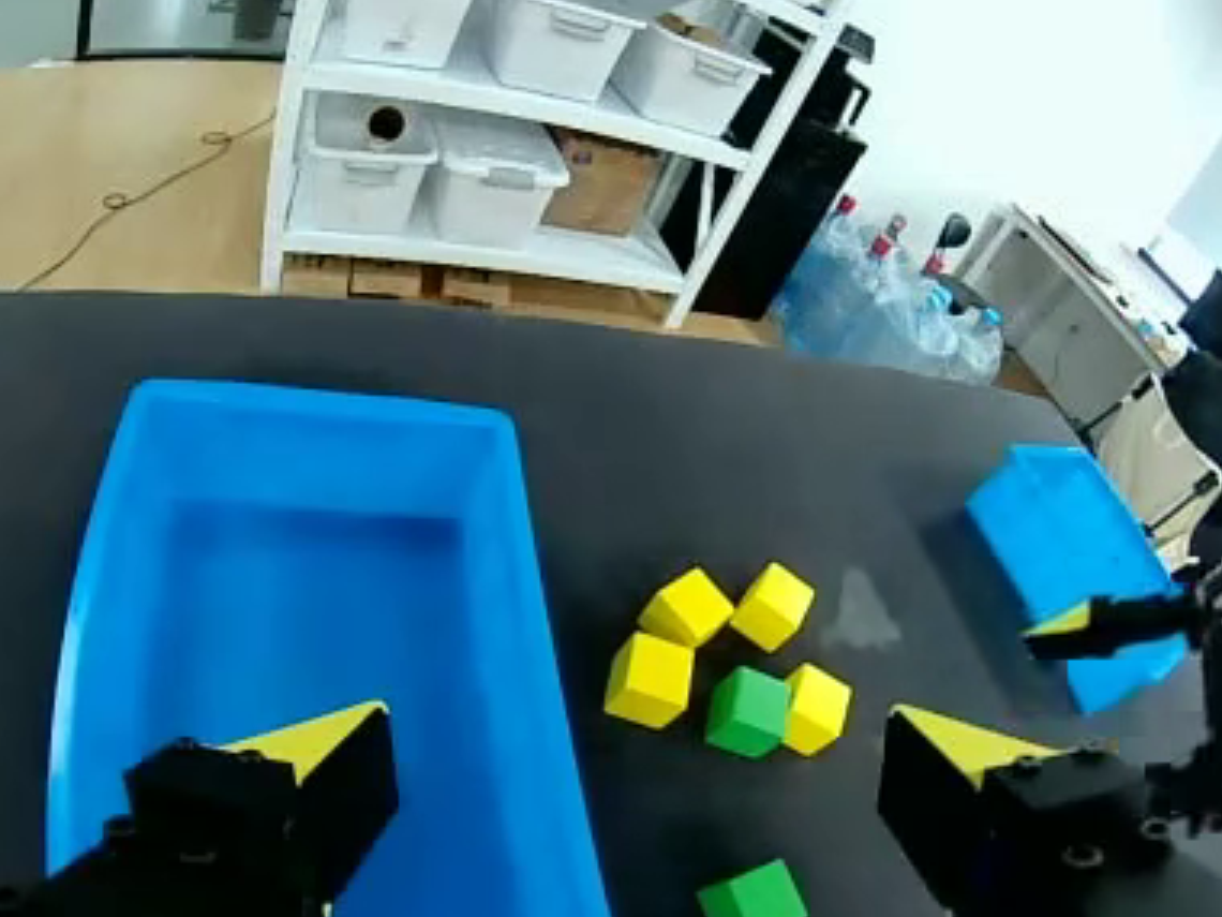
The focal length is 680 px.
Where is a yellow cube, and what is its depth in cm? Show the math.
Pixel: (651, 670)
Edge pixels: (611, 668), (690, 695)
Span in the image = √((690 − 611)² + (695 − 668)²) = 83 px
Real span ≈ 3.7 cm
Depth = focal length × real span ÷ span in the image = 680 × 3.7 ÷ 83 = 30.3 cm
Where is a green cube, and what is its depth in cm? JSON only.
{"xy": [750, 905], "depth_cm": 22.7}
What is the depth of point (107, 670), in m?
0.18
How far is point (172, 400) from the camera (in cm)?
22.9
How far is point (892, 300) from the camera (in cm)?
182.0
